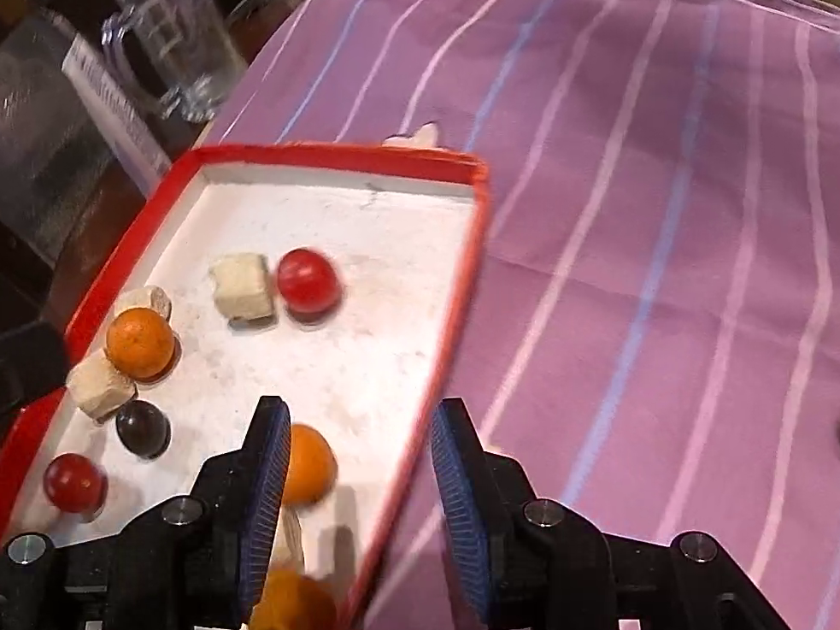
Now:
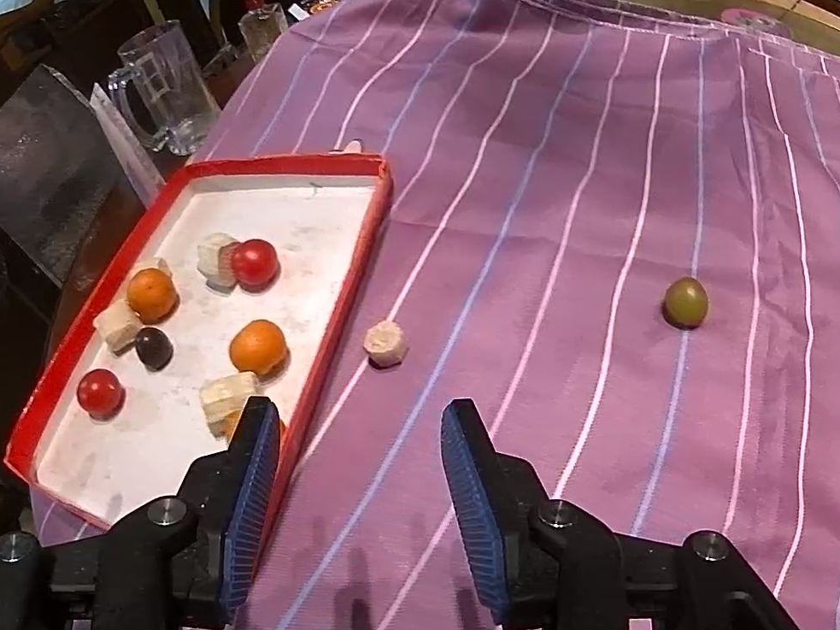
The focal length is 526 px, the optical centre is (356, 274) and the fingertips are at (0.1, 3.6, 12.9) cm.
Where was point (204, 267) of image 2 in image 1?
[221, 294]
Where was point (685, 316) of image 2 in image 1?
out of view
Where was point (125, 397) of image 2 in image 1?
[106, 490]
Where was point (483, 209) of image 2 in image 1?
[616, 253]
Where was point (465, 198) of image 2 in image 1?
[592, 232]
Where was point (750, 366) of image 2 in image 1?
out of view
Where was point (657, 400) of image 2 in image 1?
[823, 569]
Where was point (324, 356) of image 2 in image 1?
[401, 479]
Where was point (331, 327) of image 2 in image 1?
[414, 431]
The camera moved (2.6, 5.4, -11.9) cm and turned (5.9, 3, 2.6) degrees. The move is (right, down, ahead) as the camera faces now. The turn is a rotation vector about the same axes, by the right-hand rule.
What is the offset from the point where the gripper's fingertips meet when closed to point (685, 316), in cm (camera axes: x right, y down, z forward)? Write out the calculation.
In image 1: out of view, so can't triangulate
Depth ~ 24.8 cm
Right of the camera ~ 18.1 cm
Down from the camera ~ 2.3 cm
From the fingertips = (right, down, depth) - fingertips = (18.1, 2.3, 24.8) - (0.1, 3.6, 12.9) = (18.0, -1.3, 11.9) cm
Would the fingertips close on that exact spot? no
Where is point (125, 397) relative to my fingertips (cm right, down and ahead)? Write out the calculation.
In image 1: (106, 490)
Lens distortion: too large to triangulate
Depth ~ 33.2 cm
Right of the camera ~ -16.0 cm
Down from the camera ~ 8.5 cm
From the fingertips = (right, down, depth) - fingertips = (-16.0, 8.5, 33.2) - (0.1, 3.6, 12.9) = (-16.1, 4.9, 20.3) cm
Would the fingertips close on that exact spot? no
